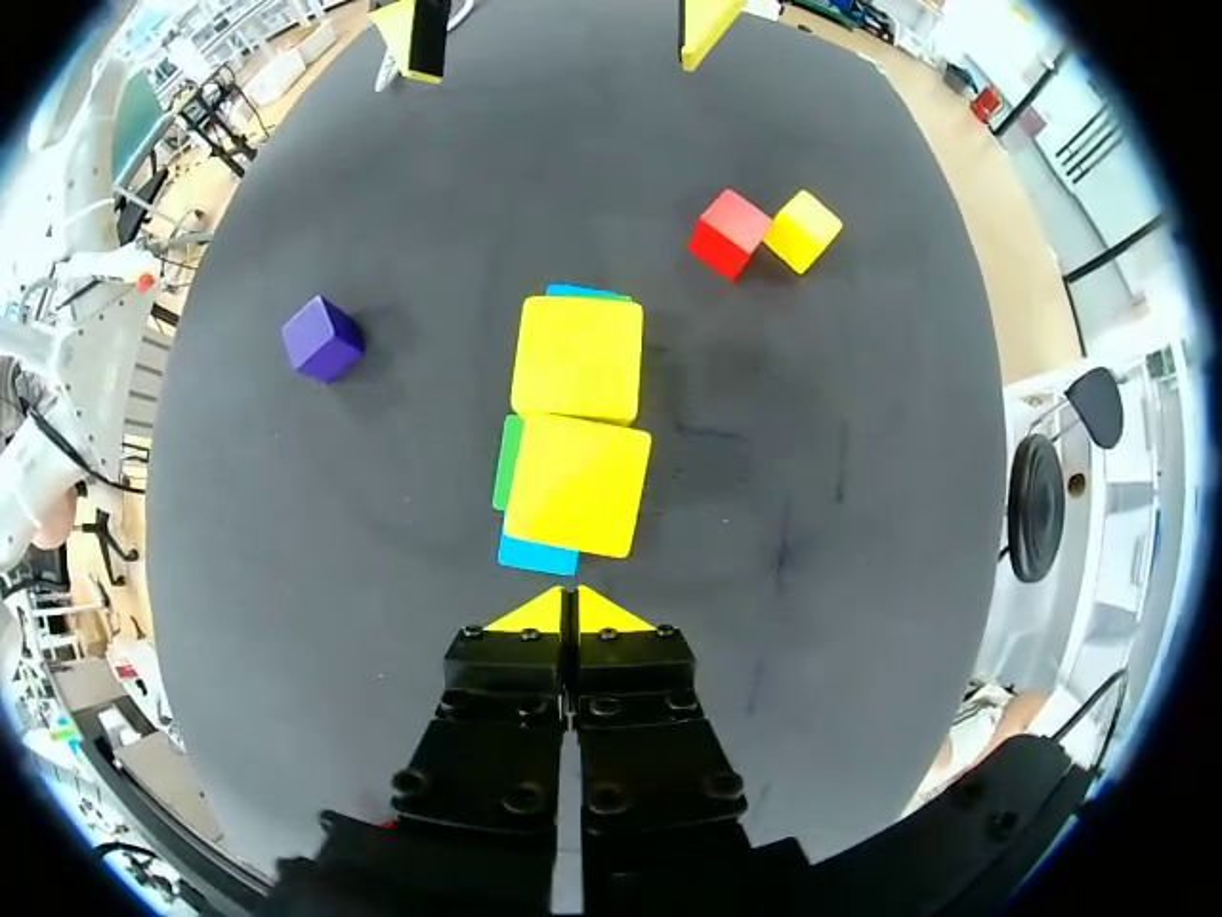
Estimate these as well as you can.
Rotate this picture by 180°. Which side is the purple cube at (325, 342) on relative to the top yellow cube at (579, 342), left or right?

right

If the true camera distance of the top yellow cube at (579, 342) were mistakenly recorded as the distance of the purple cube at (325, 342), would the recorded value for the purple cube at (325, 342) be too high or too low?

too low

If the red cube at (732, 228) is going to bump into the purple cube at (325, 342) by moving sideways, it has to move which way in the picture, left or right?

left

